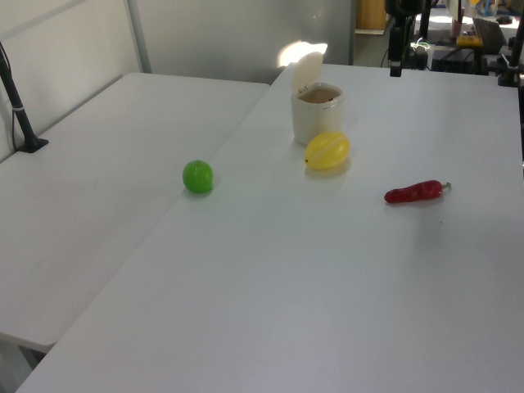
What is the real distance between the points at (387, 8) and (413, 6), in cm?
4.8
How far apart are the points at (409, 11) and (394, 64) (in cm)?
9.9
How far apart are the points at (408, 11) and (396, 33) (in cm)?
4.7
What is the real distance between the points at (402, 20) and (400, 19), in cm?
0.3
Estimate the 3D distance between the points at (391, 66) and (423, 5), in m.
0.12
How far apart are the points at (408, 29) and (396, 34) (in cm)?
4.8
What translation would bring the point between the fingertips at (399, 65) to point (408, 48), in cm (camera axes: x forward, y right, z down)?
1.5, 2.3, -4.0
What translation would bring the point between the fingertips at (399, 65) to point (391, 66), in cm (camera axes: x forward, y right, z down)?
-4.4, -2.8, 1.3
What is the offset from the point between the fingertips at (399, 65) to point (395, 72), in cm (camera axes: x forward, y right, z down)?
-4.5, -2.1, 2.5
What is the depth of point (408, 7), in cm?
92.1
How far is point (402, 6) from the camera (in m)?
0.92
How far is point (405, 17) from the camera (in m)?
0.93
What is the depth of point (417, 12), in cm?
93.0
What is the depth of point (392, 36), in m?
0.93
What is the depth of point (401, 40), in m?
0.93
